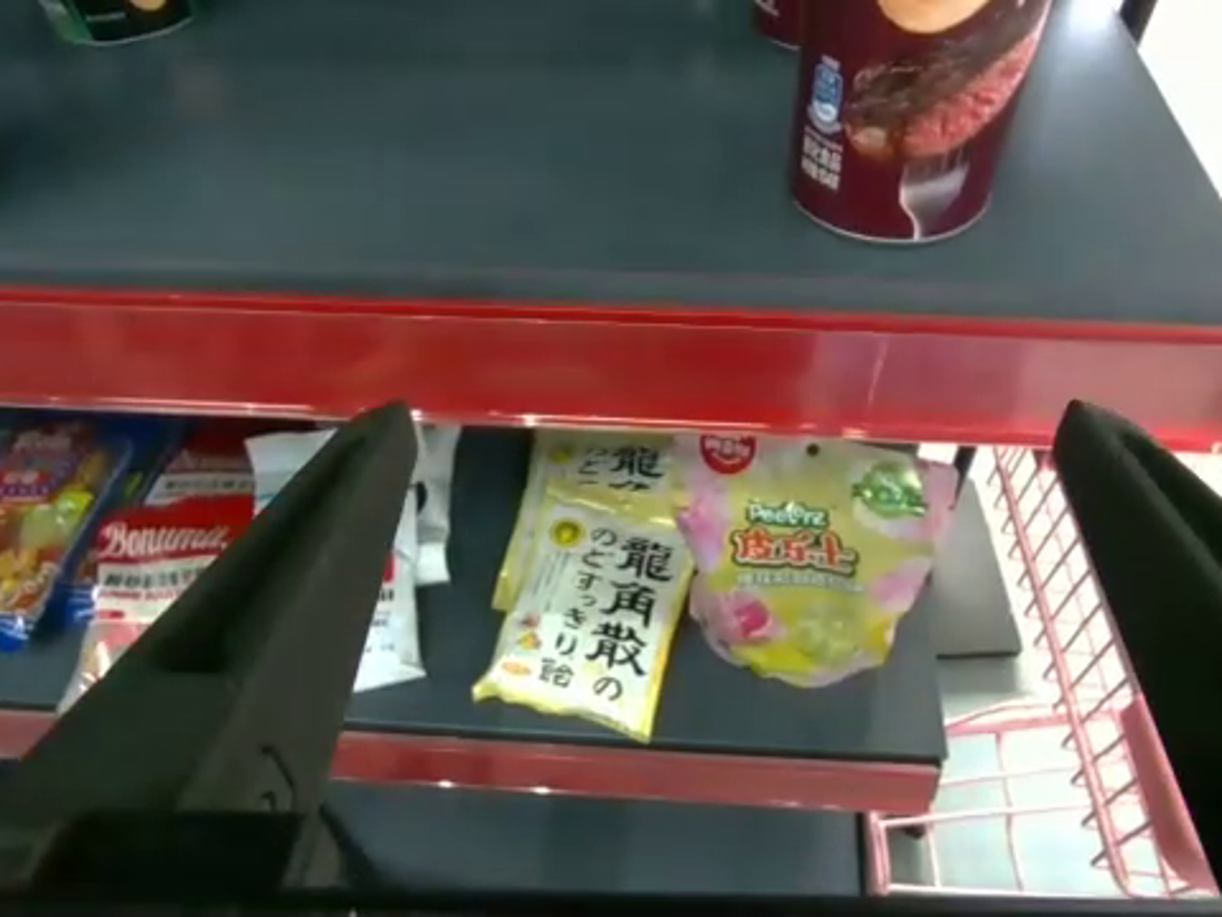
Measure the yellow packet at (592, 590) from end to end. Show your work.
True size ≈ 15.7 cm
Edge pixels: (561, 715), (612, 512)
Size in the image = sqrt((612 - 561)^2 + (715 - 512)^2) = 209 px
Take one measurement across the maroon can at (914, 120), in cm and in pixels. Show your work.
True size ≈ 5.8 cm
Edge pixels: (798, 120), (1009, 120)
Size in the image = 1009 - 798 = 211 px
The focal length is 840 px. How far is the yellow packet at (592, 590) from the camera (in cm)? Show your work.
Distance = focal length * true size / size in the image = 840 * 15.7 / 209 = 63.1 cm
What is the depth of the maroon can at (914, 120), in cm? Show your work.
Distance = focal length * true size / size in the image = 840 * 5.8 / 211 = 23.1 cm
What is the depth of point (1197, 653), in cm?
9.3
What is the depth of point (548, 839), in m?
0.913
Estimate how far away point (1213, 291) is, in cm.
23.7
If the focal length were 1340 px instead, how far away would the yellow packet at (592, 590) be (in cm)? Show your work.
Distance = focal length * true size / size in the image = 1340 * 15.7 / 209 = 100.7 cm
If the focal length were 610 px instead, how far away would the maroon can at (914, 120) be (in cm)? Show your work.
Distance = focal length * true size / size in the image = 610 * 5.8 / 211 = 16.8 cm
